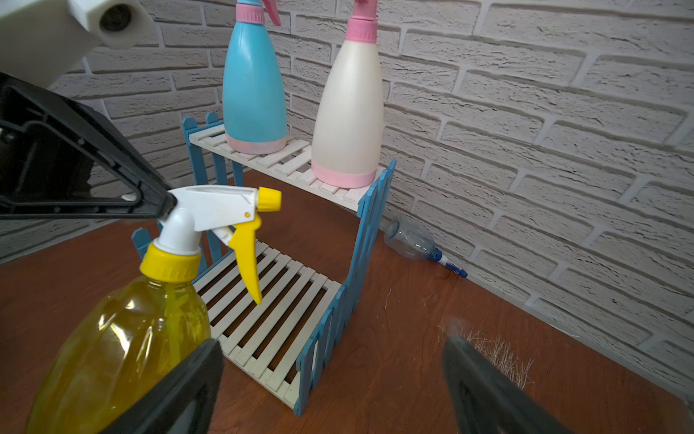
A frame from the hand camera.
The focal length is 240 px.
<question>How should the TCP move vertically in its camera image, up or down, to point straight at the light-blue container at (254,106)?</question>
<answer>Seen from the hand camera, aiming at the light-blue container at (254,106) calls for a shift up.</answer>
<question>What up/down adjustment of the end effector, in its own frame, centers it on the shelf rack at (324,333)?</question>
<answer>The up/down offset of the shelf rack at (324,333) from the tool axis, in the gripper's own frame, is 6.9in down.</answer>
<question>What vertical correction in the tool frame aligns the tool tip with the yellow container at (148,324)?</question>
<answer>The gripper's vertical error to the yellow container at (148,324), expressed in its own frame, is 1.0in down.</answer>
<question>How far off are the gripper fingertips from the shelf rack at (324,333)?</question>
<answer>The Euclidean distance from the gripper fingertips to the shelf rack at (324,333) is 9.1in.</answer>
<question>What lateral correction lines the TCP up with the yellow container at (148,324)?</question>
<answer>The horizontal offset in the image from the tool tip to the yellow container at (148,324) is 4.2in left.</answer>
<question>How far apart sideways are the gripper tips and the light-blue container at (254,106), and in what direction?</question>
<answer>The side offset from the fingertips to the light-blue container at (254,106) works out to 4.0in left.</answer>
